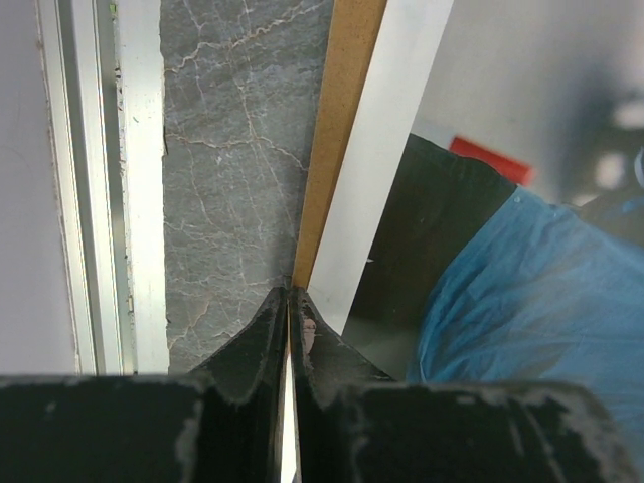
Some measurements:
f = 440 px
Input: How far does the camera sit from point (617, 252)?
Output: About 12.9 centimeters.
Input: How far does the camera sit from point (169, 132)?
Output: About 14.1 centimeters.
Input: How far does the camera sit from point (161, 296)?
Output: About 16.6 centimeters.
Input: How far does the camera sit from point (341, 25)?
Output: About 11.9 centimeters.
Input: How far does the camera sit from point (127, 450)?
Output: About 3.0 centimeters.
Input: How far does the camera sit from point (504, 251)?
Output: About 13.5 centimeters.
